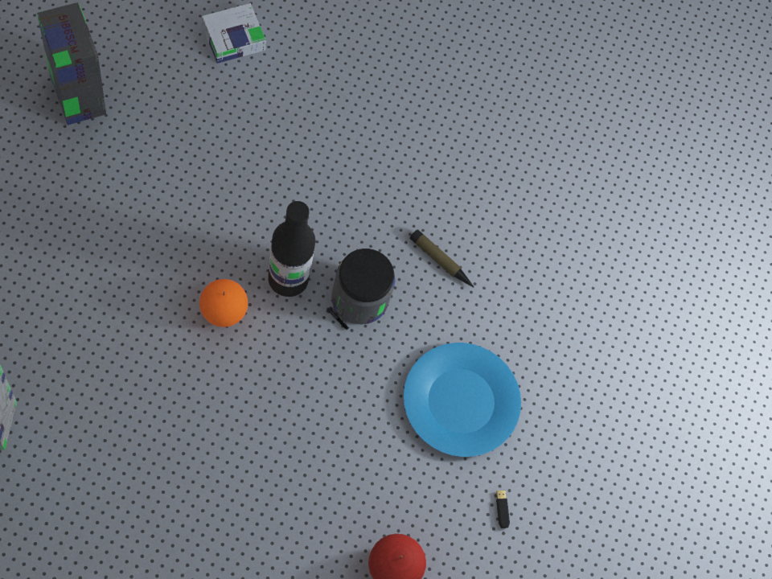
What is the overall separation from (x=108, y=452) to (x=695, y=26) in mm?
1176

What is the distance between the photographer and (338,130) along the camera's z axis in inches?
82.55

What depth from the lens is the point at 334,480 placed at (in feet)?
6.20

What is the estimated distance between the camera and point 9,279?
1942mm

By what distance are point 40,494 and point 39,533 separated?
53 millimetres

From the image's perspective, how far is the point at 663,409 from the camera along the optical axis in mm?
1989

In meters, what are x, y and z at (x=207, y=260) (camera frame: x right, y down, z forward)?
(-0.263, -0.042, 1.990)

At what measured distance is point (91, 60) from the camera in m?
1.91

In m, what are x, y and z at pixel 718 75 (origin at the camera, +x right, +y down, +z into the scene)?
(0.545, -0.351, 2.220)

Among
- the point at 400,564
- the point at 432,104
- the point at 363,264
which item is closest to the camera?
the point at 400,564

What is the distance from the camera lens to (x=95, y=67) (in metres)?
1.93

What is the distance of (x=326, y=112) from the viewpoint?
2106 mm

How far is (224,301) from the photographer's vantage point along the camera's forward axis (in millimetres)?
1903

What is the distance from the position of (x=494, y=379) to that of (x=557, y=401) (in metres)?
0.10

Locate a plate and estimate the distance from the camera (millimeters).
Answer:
(462,399), 1953 millimeters

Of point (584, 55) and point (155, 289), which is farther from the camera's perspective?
point (584, 55)

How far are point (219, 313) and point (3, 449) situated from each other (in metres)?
0.34

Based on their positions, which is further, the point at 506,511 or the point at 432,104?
the point at 432,104

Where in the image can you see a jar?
(363, 286)
